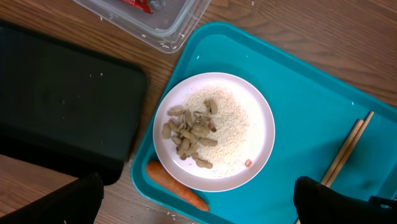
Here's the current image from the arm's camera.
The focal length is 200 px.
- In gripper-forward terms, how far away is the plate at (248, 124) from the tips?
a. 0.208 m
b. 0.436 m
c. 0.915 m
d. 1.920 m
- a. 0.208 m
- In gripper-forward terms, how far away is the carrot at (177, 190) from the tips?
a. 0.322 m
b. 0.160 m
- b. 0.160 m
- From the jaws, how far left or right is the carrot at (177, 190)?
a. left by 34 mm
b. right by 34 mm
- a. left by 34 mm
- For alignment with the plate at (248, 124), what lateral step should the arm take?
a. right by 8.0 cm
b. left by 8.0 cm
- a. right by 8.0 cm
